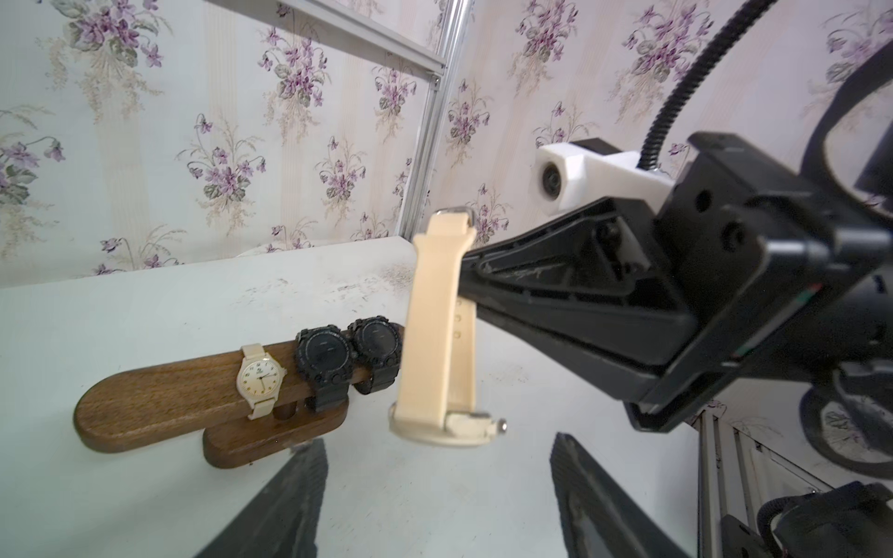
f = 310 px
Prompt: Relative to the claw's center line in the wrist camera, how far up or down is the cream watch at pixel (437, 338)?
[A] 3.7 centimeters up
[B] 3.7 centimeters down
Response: [A]

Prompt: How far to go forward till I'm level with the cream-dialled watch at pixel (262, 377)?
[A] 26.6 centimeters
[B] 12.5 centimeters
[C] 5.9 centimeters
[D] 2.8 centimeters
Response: [B]

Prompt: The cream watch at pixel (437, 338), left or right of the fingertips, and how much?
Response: 0.1 centimeters left

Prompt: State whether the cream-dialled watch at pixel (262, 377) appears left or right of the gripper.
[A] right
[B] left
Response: [B]

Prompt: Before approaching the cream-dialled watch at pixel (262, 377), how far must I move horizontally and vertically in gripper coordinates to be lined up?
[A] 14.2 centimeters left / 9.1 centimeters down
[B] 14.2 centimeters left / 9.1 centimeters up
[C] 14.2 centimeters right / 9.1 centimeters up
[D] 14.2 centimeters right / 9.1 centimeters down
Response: [A]

